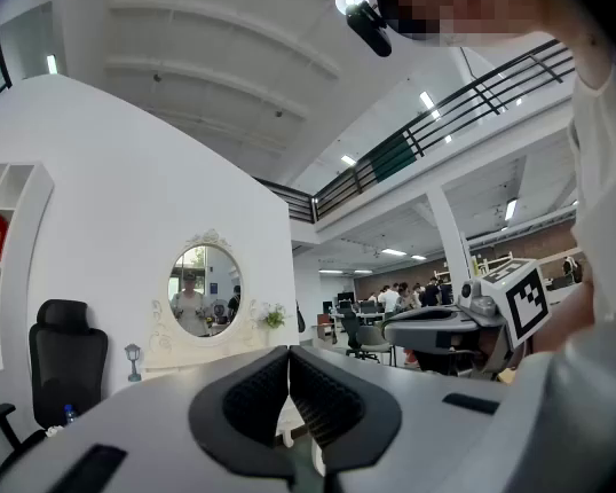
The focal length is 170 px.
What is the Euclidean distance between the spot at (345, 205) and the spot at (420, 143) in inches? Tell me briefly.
About 72.2 in.
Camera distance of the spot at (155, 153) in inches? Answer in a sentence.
Its depth is about 35.9 in.
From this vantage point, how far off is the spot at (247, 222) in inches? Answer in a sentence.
That's 49.4 in.
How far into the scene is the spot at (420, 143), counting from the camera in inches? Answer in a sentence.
I'd say 104.4 in.
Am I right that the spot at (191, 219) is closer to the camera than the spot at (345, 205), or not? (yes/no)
yes
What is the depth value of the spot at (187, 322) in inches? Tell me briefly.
Around 30.7 in.
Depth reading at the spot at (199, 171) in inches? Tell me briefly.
About 43.9 in.
